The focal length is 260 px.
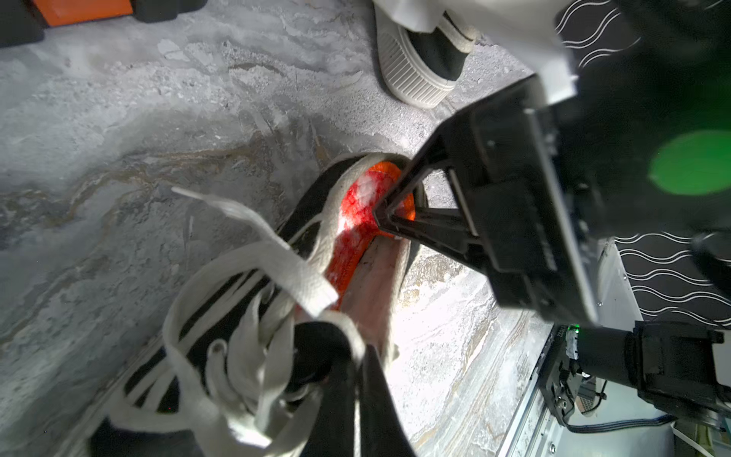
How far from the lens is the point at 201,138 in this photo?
0.16 meters

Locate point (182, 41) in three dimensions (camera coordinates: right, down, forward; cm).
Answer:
(-11.2, -10.4, 16.2)

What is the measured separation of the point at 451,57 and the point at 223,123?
18.3 cm

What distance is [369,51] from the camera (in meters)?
0.24

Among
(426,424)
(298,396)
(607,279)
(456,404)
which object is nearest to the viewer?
(298,396)

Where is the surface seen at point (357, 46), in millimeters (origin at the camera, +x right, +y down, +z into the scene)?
(-2, -147, 236)

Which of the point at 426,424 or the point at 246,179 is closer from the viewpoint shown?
the point at 246,179

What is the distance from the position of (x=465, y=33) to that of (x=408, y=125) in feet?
0.28

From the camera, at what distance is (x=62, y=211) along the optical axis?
0.412 ft

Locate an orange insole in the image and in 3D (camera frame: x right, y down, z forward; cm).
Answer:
[356,222], at (-0.2, 0.4, 15.7)

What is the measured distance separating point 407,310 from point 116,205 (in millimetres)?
214

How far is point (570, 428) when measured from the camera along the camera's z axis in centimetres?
33.8

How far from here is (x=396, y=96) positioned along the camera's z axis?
0.24 m

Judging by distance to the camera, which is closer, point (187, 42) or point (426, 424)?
point (187, 42)

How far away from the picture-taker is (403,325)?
0.23 meters

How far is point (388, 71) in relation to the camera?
0.755 ft

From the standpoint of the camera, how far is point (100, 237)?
132mm

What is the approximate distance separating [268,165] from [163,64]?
80mm
